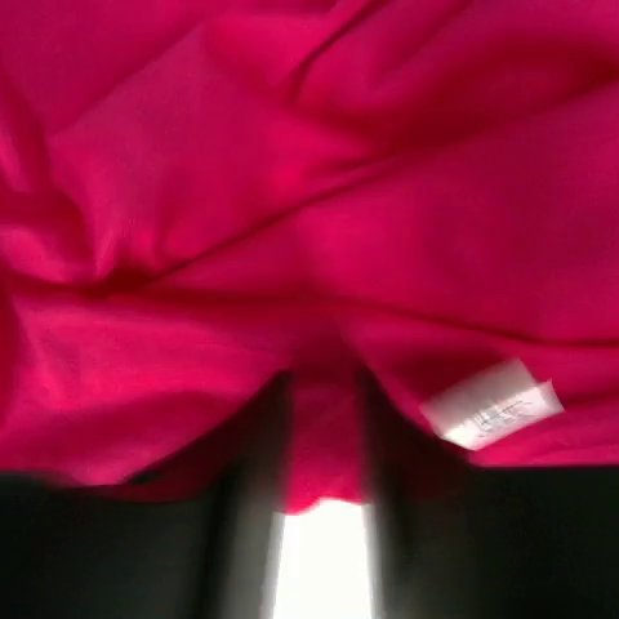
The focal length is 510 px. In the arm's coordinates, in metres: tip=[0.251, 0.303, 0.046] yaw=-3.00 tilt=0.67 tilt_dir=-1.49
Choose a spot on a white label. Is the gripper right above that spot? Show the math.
White label: at (502, 400)
Spot straight below the gripper: (325, 379)
Error right in the image ≈ 0.046 m
Error up in the image ≈ -0.002 m
Image right, in the arm's axes = (cos(yaw), sin(yaw)) = (cos(-3.00), sin(-3.00)) = (-0.990, -0.141)
Image up, in the arm's axes = (-sin(yaw), cos(yaw)) = (0.141, -0.990)
Move = error right × image right + error up × image up = 0.046 × (-0.990, -0.141) + (-0.002) × (0.141, -0.990) = (-0.046, -0.005) m
New position = tip + move = (0.251, 0.303) + (-0.046, -0.005) = (0.205, 0.298) m
Distance to move = √((-0.046)² + (-0.005)²) = 0.046 m
Lined up (within 0.02 m)? 0.046 ≥ 0.02, so no
